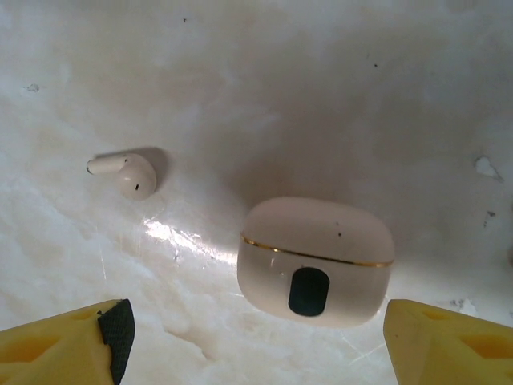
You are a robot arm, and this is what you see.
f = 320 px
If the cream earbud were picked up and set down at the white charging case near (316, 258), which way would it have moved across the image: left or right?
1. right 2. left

1. right

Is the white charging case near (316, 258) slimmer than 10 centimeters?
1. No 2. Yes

2. Yes

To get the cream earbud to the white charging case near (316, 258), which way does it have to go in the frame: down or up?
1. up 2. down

2. down

